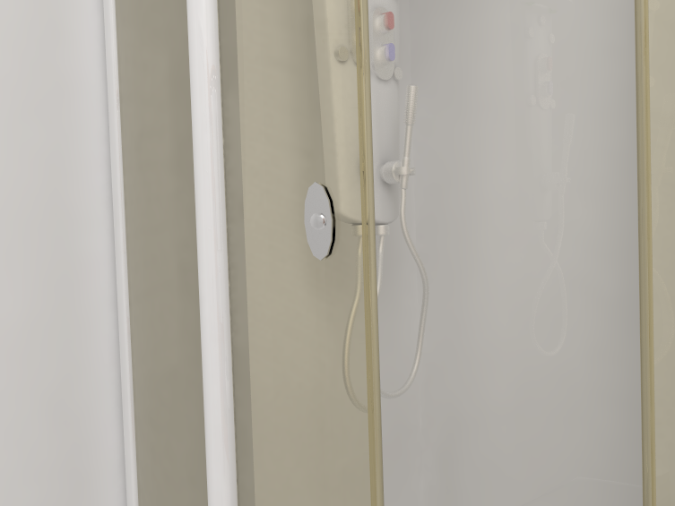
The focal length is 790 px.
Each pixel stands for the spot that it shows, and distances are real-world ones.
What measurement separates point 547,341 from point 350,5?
999 mm

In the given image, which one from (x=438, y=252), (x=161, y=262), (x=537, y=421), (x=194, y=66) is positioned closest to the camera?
(x=194, y=66)

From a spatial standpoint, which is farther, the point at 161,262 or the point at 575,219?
the point at 575,219

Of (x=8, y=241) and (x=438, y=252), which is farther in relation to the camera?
(x=438, y=252)

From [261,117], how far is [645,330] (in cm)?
63

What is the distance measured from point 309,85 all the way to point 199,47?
19 cm

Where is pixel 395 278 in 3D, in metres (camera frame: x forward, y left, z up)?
(2.01, -0.15, -0.07)

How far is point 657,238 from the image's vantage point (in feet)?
3.72

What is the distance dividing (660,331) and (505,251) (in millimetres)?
752

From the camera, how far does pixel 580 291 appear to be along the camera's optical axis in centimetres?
174

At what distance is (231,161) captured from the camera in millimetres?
1192

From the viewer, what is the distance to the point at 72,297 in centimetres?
143

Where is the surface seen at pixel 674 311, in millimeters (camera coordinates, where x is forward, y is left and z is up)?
(1151, -498, -86)

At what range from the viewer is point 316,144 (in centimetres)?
113

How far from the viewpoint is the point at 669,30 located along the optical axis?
44.9 inches

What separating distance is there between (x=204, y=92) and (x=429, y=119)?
940mm

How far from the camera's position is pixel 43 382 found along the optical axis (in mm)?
1389

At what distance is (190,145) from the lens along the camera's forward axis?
125cm

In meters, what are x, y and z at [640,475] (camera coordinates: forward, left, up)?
(1.66, -0.65, -0.47)

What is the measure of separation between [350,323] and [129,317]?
0.50 m

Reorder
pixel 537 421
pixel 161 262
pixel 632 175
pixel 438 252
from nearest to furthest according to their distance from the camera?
pixel 161 262, pixel 632 175, pixel 537 421, pixel 438 252

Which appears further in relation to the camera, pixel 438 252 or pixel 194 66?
pixel 438 252

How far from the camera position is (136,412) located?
56.2 inches
